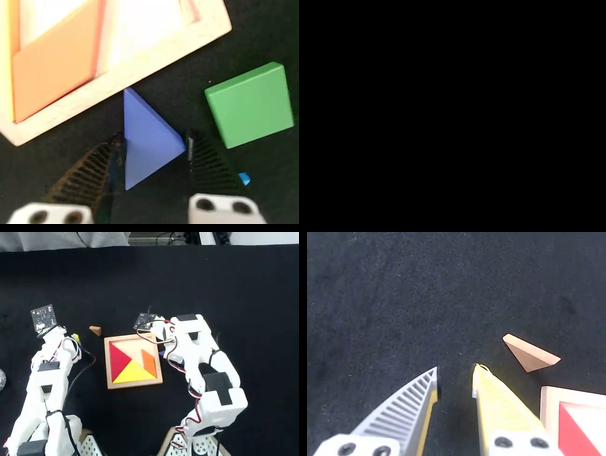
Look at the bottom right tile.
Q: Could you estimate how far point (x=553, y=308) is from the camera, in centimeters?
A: 19.0 cm.
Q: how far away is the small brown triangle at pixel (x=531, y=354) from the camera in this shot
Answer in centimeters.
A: 15.2 cm.
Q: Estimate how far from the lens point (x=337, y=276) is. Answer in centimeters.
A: 17.7 cm.
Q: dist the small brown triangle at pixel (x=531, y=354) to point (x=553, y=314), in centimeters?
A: 5.9 cm.
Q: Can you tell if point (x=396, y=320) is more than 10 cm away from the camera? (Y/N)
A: Y.
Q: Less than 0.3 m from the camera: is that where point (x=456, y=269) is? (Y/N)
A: Y.
